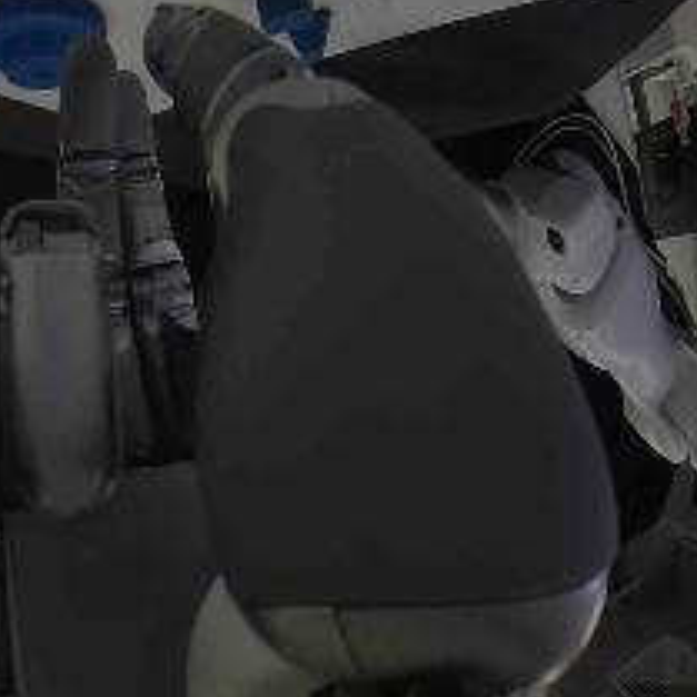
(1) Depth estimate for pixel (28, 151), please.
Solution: 301 mm.
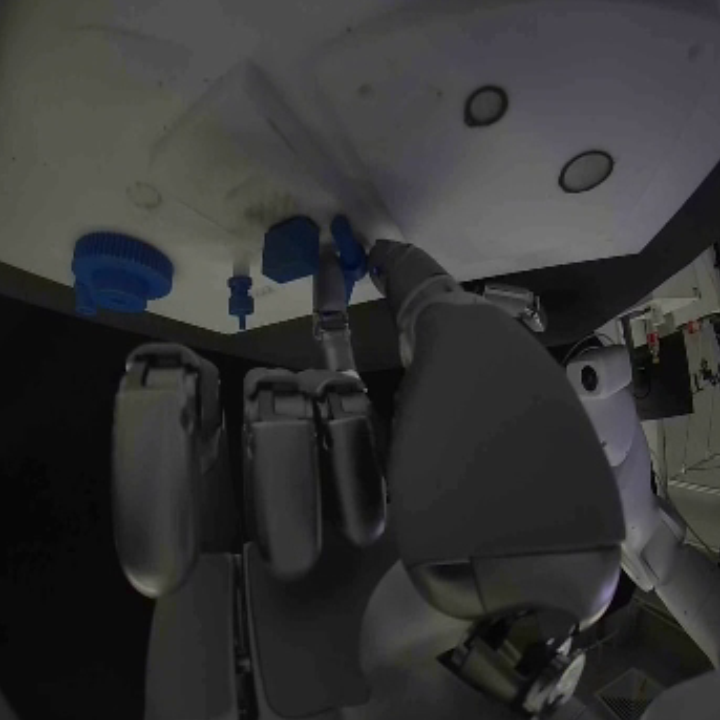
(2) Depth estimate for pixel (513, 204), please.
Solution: 98 mm.
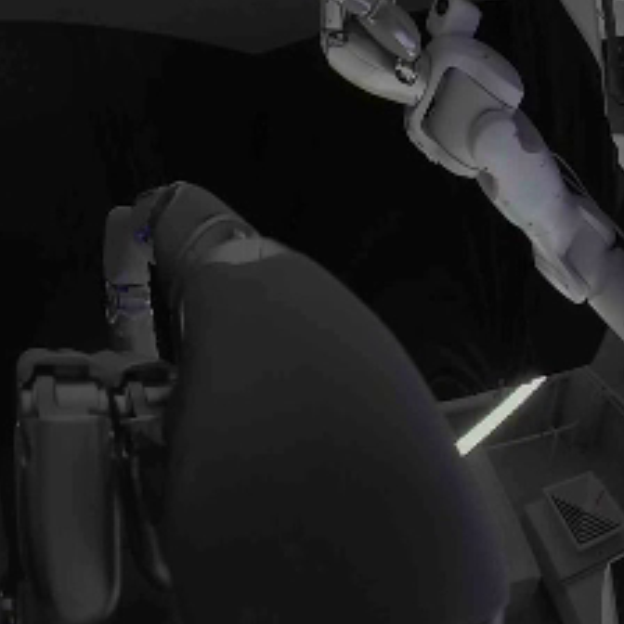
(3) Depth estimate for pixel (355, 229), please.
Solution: 1222 mm.
